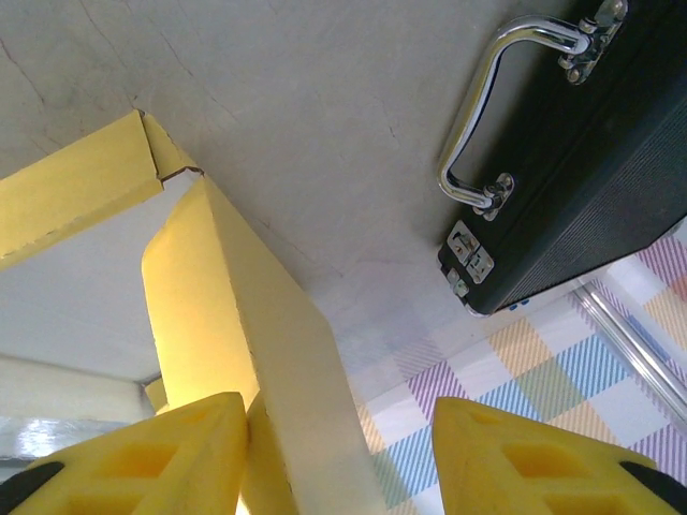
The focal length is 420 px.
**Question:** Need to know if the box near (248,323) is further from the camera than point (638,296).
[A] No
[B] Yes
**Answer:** A

